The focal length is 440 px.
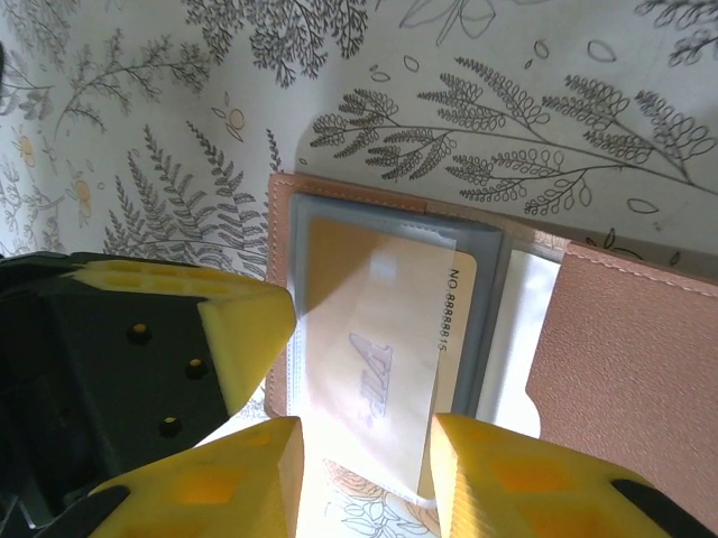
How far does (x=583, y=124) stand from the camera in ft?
0.345

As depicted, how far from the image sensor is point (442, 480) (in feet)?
0.272

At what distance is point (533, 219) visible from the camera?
0.384 feet

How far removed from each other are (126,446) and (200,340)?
3.3 centimetres

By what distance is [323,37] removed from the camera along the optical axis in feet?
0.442

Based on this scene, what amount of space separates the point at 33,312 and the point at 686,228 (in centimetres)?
15.4

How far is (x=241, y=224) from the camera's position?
0.578ft

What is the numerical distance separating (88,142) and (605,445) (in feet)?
0.825

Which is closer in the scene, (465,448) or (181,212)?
(465,448)

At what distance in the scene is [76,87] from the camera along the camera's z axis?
21.1 cm

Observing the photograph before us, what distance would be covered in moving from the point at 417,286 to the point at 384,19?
0.251ft

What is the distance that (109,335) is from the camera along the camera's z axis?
0.106 m

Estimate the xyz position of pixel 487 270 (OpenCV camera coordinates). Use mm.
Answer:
(34, 1, 117)

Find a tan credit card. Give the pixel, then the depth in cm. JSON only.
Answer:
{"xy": [386, 336], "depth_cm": 13.6}

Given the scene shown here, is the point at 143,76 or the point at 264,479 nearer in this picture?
the point at 264,479

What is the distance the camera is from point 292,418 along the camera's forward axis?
0.288ft

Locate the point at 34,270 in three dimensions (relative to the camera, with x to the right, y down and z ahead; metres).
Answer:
(-0.091, 0.001, 0.120)

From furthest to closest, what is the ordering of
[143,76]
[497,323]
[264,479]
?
[143,76]
[497,323]
[264,479]
